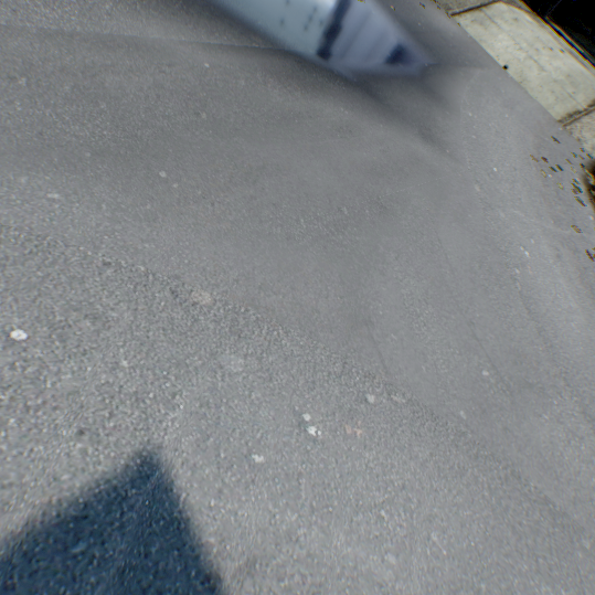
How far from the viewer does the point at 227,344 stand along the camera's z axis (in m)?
2.40

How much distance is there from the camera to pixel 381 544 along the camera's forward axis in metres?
2.29

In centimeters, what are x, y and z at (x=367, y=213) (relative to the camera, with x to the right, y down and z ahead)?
(74, -91, 383)

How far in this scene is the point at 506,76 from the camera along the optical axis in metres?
9.61

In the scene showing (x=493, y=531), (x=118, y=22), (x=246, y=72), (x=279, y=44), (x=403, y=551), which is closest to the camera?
(x=403, y=551)

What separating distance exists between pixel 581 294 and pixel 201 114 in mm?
5569

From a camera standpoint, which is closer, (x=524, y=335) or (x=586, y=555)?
(x=586, y=555)

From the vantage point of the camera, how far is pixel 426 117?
5.83 meters

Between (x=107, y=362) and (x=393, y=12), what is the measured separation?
9694 mm

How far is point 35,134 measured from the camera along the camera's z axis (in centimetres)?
243

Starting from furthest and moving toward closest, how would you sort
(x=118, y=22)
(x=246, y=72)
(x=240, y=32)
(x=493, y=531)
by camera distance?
(x=240, y=32)
(x=246, y=72)
(x=118, y=22)
(x=493, y=531)

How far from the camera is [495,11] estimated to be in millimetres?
10851

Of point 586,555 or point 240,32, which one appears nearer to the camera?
point 586,555

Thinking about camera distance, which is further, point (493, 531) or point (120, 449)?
point (493, 531)

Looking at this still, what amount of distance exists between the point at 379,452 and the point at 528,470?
1.52 metres

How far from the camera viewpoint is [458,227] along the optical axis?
15.0 ft

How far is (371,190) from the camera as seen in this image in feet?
13.4

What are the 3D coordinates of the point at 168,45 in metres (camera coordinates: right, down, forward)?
(-1.41, -2.73, 3.62)

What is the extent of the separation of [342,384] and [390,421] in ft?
1.48

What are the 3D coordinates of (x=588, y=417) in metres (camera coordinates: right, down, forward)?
(3.00, 1.23, 3.91)

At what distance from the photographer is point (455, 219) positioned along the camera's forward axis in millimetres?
4639

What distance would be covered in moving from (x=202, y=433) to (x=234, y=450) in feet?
0.72

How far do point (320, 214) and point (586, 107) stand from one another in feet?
36.7
